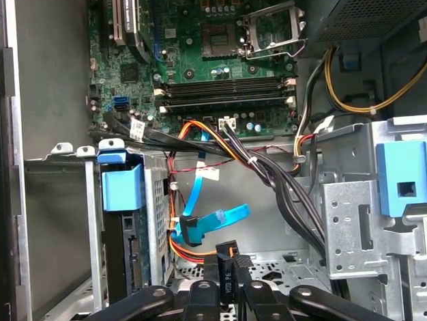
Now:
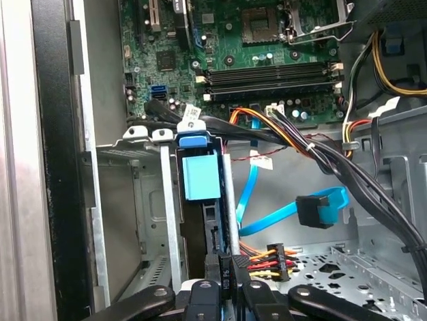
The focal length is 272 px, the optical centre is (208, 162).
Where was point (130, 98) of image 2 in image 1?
[93, 108]
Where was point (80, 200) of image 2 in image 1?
[4, 208]
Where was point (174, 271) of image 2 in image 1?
[94, 275]
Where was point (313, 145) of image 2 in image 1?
[255, 158]
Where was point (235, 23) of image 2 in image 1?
[196, 38]
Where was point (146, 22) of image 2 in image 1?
[111, 36]
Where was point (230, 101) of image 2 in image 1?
[188, 113]
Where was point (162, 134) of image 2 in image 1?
[85, 150]
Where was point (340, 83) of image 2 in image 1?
[290, 98]
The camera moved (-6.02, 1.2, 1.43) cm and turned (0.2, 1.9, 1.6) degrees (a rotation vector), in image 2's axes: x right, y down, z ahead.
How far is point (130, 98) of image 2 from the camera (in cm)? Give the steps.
Match in image 1: (93, 108)
Lens distortion: small
Without the rotation = (93, 108) rotated by (-0.2, -1.9, -1.6) degrees = (81, 112)
Shift in x = 81 - 130 = -49 px
Pixels from centre = 81 - 208 = -127 px
Depth = (focal length * move right - pixels from centre * move ahead) / shift = (272 * (-6.02) - (-127) * 1.43) / (-49) = (-1637.44 - (-181.61)) / (-49) = -1455.83 / (-49) = 29.7 cm
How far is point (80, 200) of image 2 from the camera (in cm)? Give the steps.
Match in image 1: (4, 208)
Lens distortion: small
Without the rotation = (4, 208) rotated by (-0.2, -1.9, -1.6) degrees = (-9, 216)
Shift in x = -9 - 80 = -89 px
Pixels from centre = -9 - 208 = -217 px
Depth = (focal length * move right - pixels from centre * move ahead) / shift = (272 * (-6.02) - (-217) * 1.43) / (-89) = (-1637.44 - (-310.31)) / (-89) = -1327.13 / (-89) = 14.9 cm
